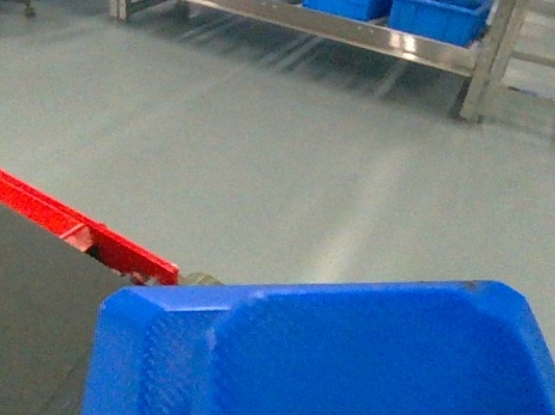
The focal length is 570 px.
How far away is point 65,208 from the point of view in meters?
0.546

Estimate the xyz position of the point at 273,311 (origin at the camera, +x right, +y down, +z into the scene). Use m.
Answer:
(-0.001, 0.012, 0.068)

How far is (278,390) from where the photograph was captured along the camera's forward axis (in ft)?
0.216

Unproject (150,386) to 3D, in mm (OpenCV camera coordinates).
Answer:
(-15, 21, 66)

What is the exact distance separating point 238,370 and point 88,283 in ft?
1.378

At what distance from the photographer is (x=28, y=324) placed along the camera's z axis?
0.413 metres

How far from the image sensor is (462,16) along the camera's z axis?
7.599ft

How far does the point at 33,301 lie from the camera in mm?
429

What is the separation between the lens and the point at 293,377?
0.220ft

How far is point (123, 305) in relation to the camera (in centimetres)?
7.7

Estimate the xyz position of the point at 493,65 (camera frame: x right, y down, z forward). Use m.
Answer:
(0.923, -0.613, 2.493)

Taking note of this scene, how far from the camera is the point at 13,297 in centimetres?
43.0

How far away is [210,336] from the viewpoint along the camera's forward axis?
0.065 meters

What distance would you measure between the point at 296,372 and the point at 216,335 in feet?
0.034
